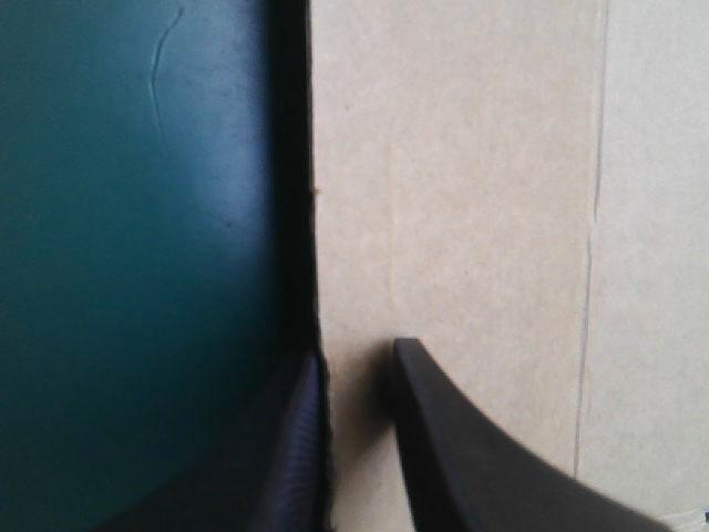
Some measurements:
Is the surface at <112, 165> at less than 20 cm from the camera? Yes
How far away from the viewer does the surface at <666, 449> sit? Around 19.2 cm
Depth estimate for the surface at <194, 208>, please. Around 12.8 cm
I want to know how far the surface at <63, 132> is from the camera. Around 11.8 cm
What's the distance to the surface at <552, 353> from the camera position? Around 16.6 cm
camera to the surface at <669, 79> distance pls Around 16.6 cm
